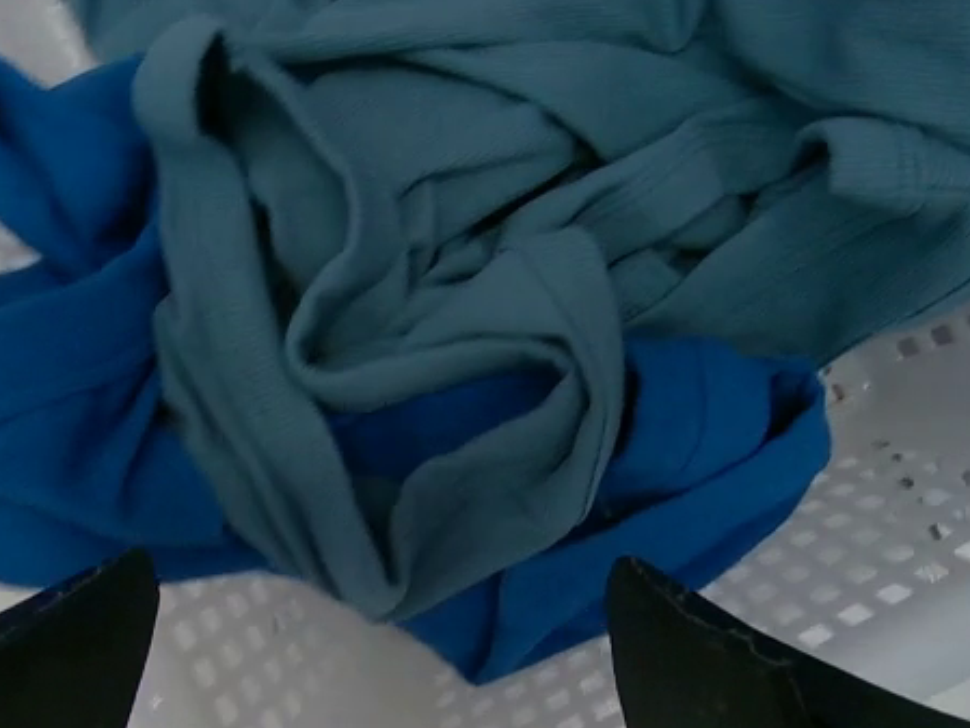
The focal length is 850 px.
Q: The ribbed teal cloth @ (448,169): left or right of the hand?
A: right
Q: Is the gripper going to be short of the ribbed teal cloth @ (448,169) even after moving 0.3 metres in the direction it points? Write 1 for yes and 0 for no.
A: 0
